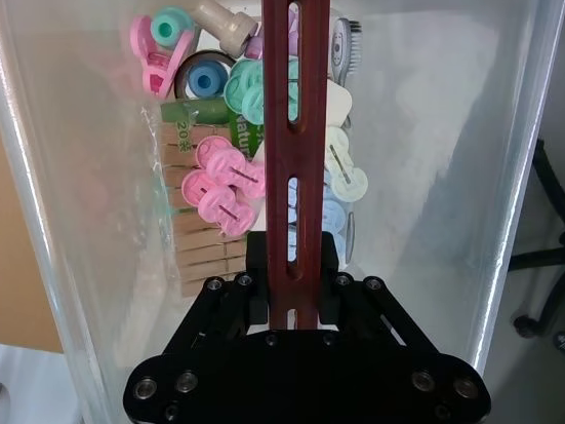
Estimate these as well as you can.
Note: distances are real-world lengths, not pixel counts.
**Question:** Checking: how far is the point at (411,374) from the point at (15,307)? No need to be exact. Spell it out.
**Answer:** five hundred fourteen millimetres

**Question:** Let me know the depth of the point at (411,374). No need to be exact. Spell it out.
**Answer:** one hundred fourteen millimetres

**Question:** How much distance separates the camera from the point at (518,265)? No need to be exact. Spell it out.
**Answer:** one thousand ninety-seven millimetres

